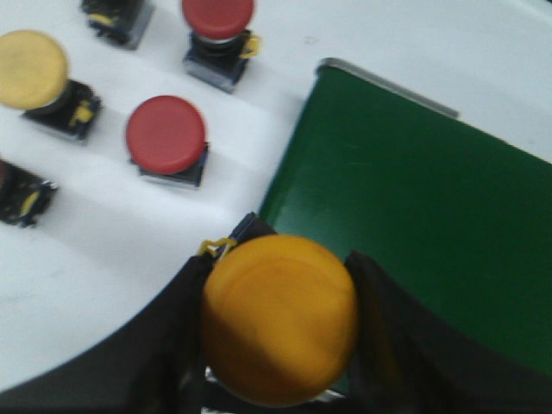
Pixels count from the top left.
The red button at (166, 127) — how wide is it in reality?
3.7 centimeters
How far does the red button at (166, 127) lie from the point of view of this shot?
20.4 centimeters
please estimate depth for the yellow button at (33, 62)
19.9 centimeters
